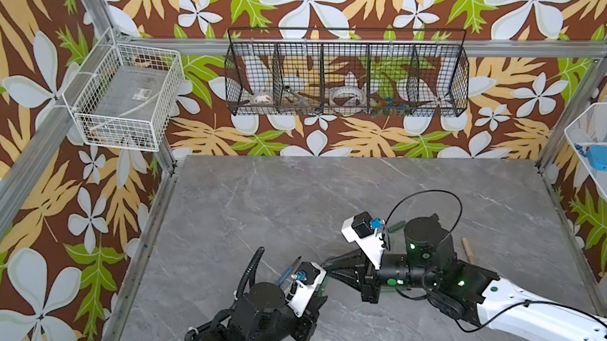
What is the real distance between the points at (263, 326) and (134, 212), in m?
0.679
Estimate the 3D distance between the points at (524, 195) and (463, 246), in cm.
28.8
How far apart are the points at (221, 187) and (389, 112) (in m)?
0.551
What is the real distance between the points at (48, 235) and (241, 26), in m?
0.600
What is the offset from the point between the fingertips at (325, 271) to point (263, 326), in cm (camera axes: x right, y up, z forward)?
-9.2, -6.2, -11.9
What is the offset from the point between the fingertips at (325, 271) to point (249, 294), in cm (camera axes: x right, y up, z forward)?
-11.1, -1.2, -12.6
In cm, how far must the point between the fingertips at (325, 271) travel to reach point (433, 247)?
22.2
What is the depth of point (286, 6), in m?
0.889
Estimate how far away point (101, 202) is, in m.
0.926
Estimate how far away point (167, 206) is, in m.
1.141
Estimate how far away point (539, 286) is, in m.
0.967
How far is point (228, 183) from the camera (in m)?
1.188
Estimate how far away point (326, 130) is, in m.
1.184
